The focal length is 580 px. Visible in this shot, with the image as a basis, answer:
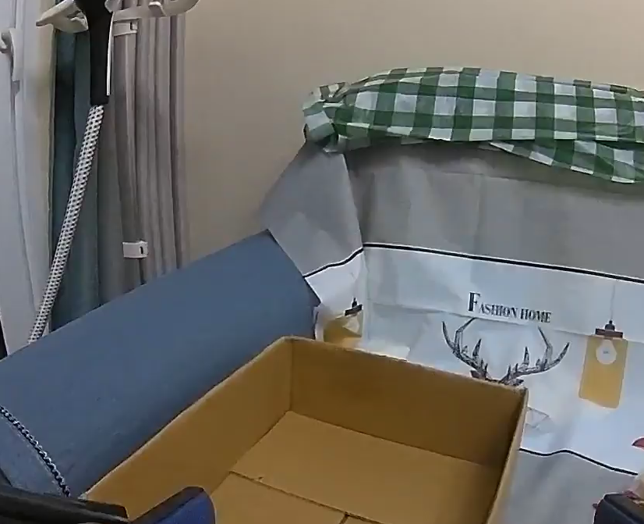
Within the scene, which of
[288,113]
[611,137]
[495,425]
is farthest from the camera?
[288,113]

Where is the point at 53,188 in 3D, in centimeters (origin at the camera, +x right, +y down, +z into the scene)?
(-51.8, -15.5, 103.9)

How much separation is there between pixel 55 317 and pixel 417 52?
82.5 cm

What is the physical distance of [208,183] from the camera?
1.243m

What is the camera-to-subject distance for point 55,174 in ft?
3.382

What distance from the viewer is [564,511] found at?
528mm

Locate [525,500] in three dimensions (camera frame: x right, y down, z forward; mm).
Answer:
(211, 248, 549)

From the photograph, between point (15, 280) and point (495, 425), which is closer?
point (495, 425)

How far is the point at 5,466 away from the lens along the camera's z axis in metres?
0.379

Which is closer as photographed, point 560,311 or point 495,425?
point 495,425

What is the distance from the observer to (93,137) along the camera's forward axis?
2.914 feet

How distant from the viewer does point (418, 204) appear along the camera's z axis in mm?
856

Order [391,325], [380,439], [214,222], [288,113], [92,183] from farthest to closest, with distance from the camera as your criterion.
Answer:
[214,222] → [288,113] → [92,183] → [391,325] → [380,439]

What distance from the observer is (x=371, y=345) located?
86.0 centimetres

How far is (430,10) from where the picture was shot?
3.143 ft

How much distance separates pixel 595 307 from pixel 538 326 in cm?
8.7

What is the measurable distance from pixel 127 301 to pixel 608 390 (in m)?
0.625

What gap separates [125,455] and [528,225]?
612mm

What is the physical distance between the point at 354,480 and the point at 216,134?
0.853m

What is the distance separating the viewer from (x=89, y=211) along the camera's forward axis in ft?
3.263

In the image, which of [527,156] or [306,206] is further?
[306,206]

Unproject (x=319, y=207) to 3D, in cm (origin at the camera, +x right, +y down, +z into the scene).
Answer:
(-0.5, -8.2, 87.6)

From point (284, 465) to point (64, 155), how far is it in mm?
752
